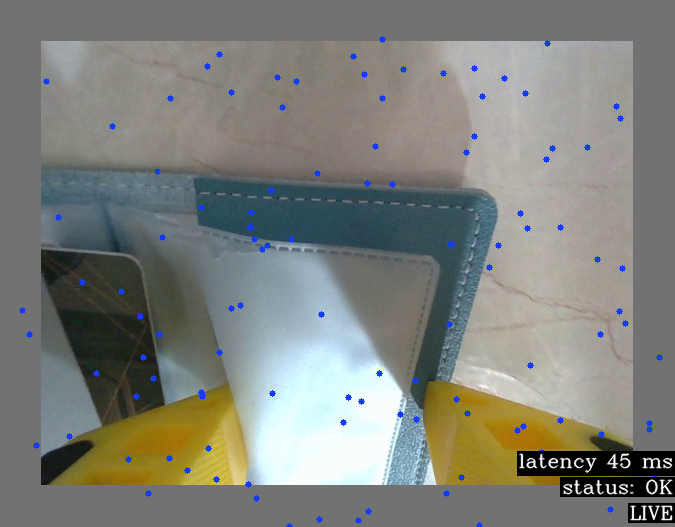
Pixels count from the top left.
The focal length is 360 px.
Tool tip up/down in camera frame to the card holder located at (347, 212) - Up
